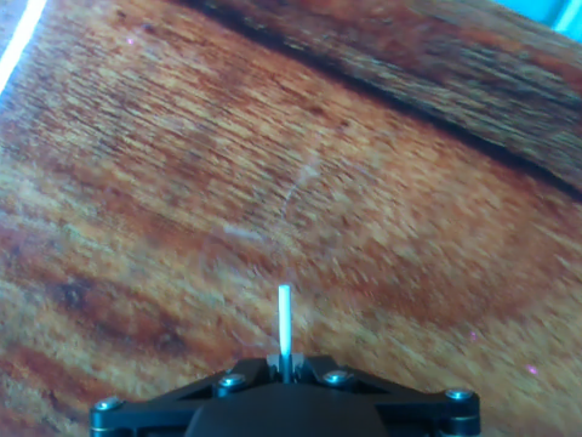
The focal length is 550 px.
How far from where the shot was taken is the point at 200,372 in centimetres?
28.3

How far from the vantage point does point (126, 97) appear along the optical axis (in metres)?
0.266

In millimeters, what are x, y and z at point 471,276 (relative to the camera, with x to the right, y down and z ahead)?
(87, 28, 266)

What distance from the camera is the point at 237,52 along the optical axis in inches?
10.20

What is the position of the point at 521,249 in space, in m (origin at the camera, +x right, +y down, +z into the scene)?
(0.111, 0.015, 0.263)

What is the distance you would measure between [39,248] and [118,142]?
6.8 centimetres

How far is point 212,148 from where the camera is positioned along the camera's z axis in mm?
267

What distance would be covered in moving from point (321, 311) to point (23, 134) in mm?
172

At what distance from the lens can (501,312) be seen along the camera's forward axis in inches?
10.53

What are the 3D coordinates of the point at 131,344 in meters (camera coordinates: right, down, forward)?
(-0.082, 0.065, 0.284)

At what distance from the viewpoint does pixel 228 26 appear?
258mm

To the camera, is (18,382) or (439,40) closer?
(439,40)

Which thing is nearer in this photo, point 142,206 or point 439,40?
point 439,40

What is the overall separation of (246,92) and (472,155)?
111 mm

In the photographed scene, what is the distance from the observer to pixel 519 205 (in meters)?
0.260

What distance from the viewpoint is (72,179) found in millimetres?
274

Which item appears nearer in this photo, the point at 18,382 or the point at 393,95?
the point at 393,95

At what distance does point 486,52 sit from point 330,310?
0.142 meters

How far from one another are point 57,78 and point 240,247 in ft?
0.395

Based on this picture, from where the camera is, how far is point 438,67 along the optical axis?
254 millimetres

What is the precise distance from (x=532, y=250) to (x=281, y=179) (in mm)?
125
